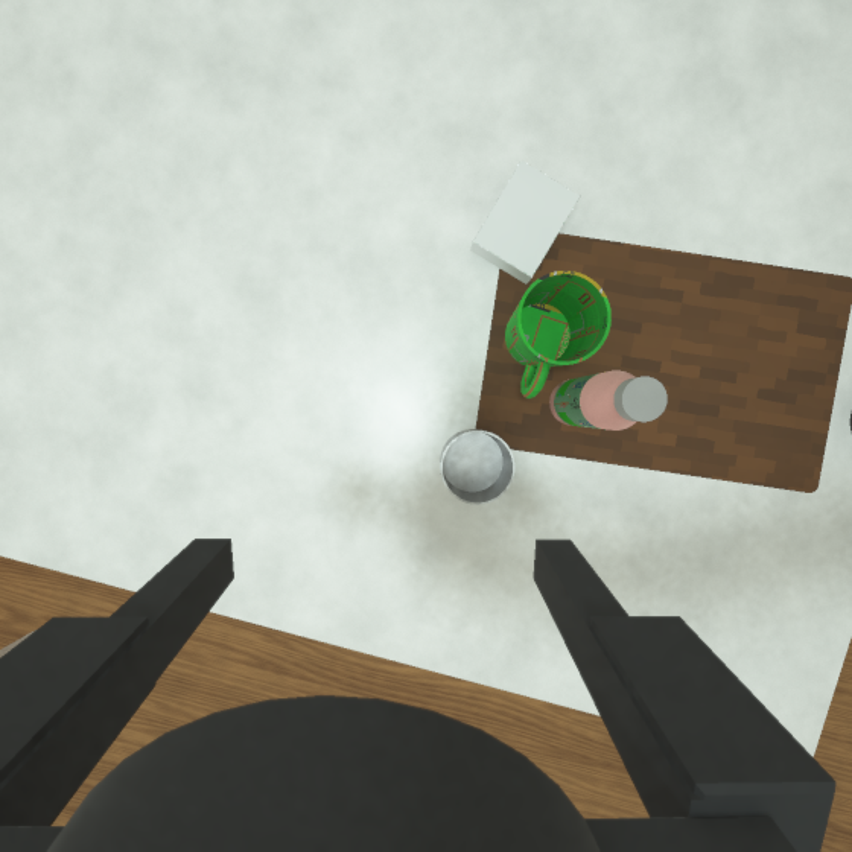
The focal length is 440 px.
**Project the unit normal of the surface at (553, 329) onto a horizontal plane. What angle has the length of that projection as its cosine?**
About 90°.

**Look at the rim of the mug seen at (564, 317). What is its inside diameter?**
About 68 mm.

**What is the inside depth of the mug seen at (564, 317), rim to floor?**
About 76 mm.

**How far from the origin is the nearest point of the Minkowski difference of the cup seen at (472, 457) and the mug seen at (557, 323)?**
About 42 mm.

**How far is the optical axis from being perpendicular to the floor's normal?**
About 88°.

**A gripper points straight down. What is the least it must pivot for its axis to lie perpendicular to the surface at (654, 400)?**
About 0°.

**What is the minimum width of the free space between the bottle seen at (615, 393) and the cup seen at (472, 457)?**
About 59 mm.

